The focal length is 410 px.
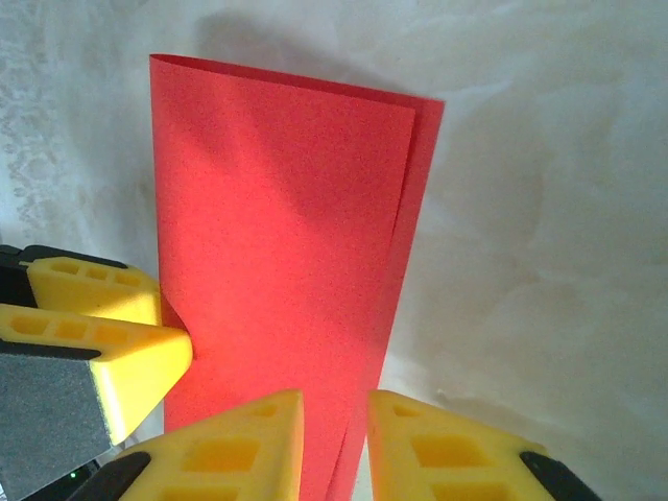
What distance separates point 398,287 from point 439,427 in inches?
1.35

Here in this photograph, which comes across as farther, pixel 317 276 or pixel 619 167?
pixel 317 276

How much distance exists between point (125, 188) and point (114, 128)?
28 millimetres

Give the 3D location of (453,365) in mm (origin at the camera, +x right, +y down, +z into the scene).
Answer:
(27, 25, 91)

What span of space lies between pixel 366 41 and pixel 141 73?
0.381 feet

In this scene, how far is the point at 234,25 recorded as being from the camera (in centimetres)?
11.8

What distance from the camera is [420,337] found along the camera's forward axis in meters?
0.10

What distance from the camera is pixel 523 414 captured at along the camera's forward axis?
82 mm

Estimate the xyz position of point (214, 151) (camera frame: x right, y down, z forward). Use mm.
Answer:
(-33, -29, 114)

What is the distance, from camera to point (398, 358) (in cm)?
10.2

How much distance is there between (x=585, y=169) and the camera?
66mm

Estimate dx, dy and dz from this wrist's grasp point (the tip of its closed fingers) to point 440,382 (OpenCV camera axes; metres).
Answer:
(0.024, -0.006, 0.002)

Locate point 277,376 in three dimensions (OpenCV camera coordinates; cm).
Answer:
(-1.8, 3.9, 13.3)

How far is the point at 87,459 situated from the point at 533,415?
0.14 m

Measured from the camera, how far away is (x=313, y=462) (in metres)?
0.13

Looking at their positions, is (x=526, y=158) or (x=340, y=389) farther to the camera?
(x=340, y=389)

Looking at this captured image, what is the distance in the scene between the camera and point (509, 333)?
0.08 m

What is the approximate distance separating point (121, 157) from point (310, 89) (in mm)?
139

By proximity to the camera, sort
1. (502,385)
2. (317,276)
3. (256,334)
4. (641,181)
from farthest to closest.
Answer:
(256,334) > (317,276) > (502,385) > (641,181)

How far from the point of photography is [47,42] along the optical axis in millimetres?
235

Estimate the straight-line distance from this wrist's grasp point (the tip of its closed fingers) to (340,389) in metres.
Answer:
0.03

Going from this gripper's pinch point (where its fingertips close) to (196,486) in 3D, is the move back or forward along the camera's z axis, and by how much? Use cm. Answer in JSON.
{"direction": "back", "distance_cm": 3.6}

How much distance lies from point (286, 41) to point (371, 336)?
0.08m

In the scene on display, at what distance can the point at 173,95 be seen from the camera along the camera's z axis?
4.51 inches

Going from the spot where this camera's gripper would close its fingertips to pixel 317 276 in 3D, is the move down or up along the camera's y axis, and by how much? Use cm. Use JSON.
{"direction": "up", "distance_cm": 3.0}

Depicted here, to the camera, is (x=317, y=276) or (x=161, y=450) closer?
(x=161, y=450)

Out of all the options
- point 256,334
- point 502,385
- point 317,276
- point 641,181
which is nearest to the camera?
point 641,181
